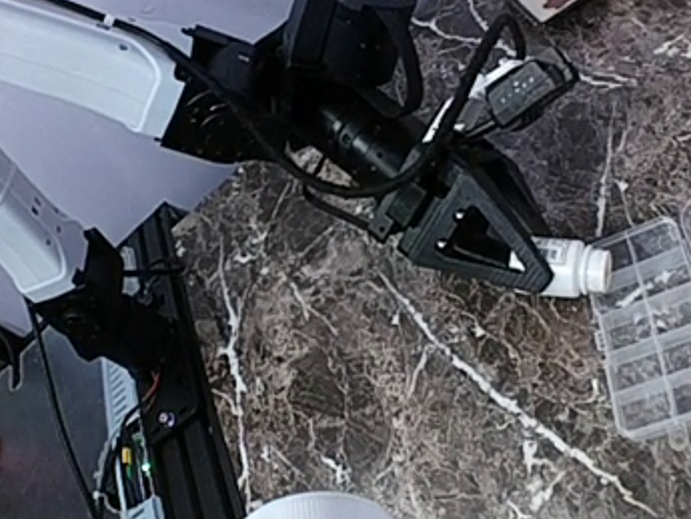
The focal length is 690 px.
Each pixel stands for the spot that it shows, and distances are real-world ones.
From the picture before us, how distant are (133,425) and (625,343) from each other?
44.2 cm

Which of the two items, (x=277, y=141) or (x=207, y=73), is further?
(x=277, y=141)

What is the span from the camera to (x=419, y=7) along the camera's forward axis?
743 mm

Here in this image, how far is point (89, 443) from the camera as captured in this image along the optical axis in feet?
2.100

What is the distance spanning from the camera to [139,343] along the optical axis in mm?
592

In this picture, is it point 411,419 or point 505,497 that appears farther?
point 411,419

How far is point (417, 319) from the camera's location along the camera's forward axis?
0.491 m

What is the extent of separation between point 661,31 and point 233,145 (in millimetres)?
343

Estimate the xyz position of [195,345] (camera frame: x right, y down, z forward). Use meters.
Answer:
(-0.139, 0.081, 0.625)

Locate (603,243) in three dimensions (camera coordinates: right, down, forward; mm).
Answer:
(169, -9, 429)

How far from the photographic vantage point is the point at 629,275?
1.330ft

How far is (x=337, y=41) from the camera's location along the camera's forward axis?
38.5cm

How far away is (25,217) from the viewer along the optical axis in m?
0.467

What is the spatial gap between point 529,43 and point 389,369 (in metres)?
0.306

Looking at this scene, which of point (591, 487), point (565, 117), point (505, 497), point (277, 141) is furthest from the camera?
point (565, 117)

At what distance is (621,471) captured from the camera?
0.349 metres

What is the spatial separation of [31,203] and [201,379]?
0.218m

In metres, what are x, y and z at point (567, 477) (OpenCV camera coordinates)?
(0.127, 0.125, 0.366)

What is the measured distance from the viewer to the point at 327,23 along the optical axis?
37.9cm

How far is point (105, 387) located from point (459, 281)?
39.4cm

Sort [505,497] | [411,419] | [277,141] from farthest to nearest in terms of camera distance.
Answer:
[411,419], [277,141], [505,497]

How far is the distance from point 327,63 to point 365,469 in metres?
0.264

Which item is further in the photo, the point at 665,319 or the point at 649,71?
the point at 649,71
